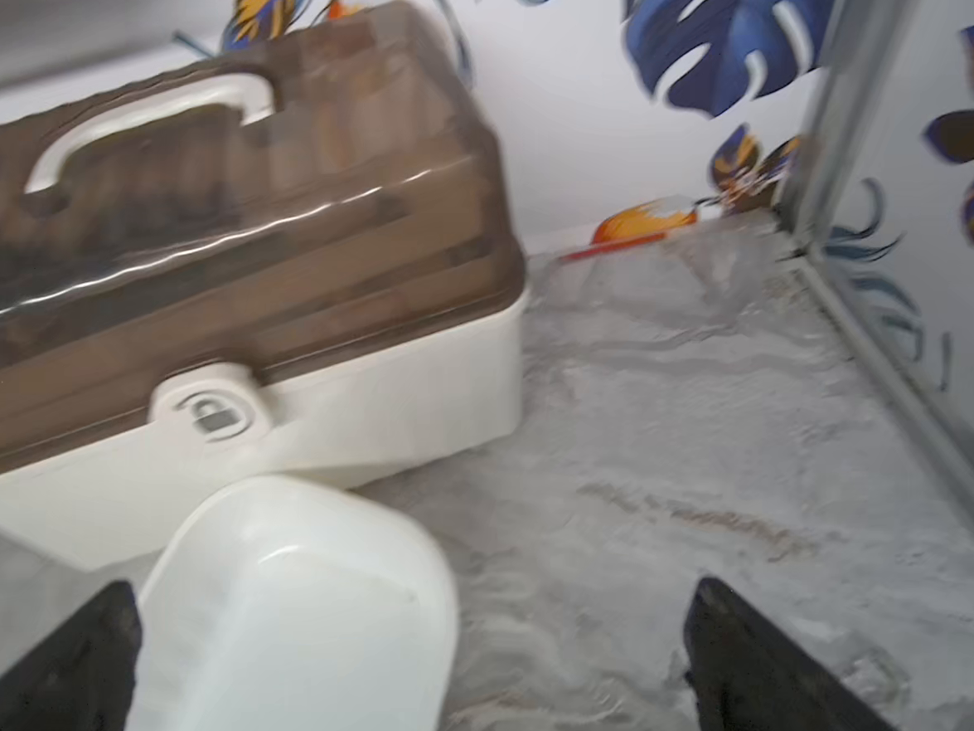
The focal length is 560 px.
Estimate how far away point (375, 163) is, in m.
0.233
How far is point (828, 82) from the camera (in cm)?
40.8
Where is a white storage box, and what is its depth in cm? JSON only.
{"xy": [186, 284], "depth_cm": 22.8}
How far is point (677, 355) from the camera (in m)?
0.386
